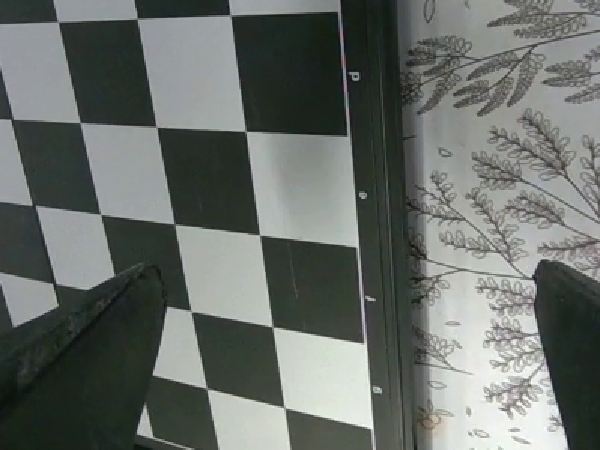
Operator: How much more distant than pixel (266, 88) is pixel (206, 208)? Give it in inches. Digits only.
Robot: 1.2
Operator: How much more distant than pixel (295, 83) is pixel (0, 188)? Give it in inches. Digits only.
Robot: 3.4
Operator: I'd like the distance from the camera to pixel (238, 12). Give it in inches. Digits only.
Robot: 7.5
